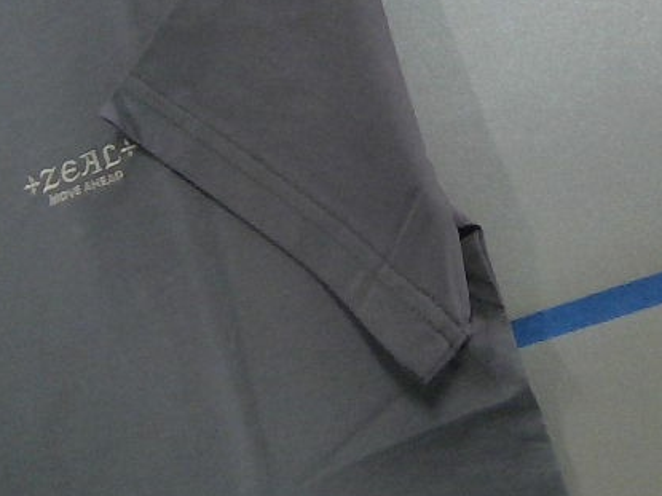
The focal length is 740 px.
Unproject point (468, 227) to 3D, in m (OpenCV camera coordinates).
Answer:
(0.049, -0.007, 0.262)

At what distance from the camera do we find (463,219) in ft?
0.87

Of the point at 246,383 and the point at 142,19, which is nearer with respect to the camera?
the point at 246,383

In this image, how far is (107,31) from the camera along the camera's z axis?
313 mm

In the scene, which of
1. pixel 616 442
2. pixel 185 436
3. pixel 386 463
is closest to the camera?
pixel 616 442

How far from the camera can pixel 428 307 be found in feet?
0.83

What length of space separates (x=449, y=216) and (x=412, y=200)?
0.01m

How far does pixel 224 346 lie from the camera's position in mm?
288

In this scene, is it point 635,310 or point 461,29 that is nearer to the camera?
point 635,310

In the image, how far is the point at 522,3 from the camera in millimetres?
264

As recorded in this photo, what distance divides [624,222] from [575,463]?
8.3cm

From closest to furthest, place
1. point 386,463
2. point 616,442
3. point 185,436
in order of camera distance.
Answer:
1. point 616,442
2. point 386,463
3. point 185,436

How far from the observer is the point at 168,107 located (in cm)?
30.1

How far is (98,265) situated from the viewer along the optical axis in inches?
12.04

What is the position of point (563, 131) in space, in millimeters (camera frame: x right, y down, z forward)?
(83, -42, 258)

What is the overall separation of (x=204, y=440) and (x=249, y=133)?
0.12 metres

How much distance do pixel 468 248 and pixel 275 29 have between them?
0.12 meters

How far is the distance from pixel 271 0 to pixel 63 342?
0.531ft

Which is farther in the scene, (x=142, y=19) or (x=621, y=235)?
(x=142, y=19)

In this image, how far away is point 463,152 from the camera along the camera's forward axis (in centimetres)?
26.8

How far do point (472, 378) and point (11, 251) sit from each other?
198 mm

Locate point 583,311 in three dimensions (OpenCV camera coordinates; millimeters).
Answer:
(87, 22, 253)

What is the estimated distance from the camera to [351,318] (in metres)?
0.28
